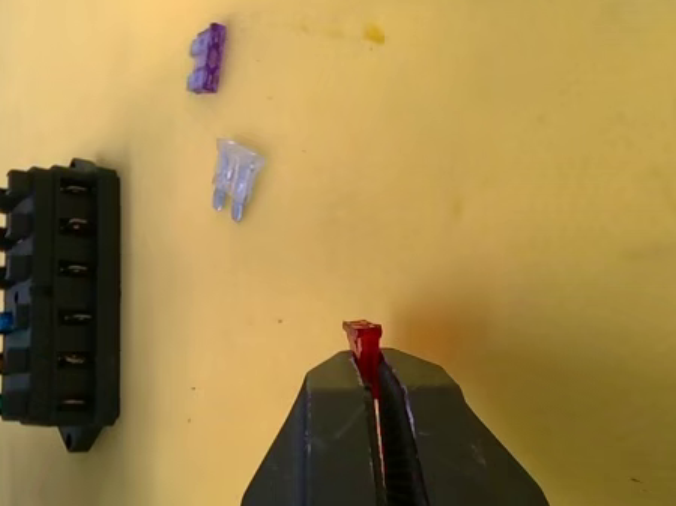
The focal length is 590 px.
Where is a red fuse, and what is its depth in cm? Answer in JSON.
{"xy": [364, 334], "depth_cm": 9.9}
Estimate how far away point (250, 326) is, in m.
0.153
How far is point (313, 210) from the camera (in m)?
0.136
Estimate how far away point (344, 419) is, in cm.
7.2
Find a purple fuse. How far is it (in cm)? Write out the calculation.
Location: (211, 41)
Endpoints: (200, 91), (210, 25)
Size in pixels = √((210 - 200)² + (91 - 25)²) = 67 px
Physical size ≈ 1.9 cm
Depth = focal length · physical size / size in pixels = 590 · 1.9 / 67 = 16.7 cm
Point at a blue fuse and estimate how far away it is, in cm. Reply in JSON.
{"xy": [0, 325], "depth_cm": 21.3}
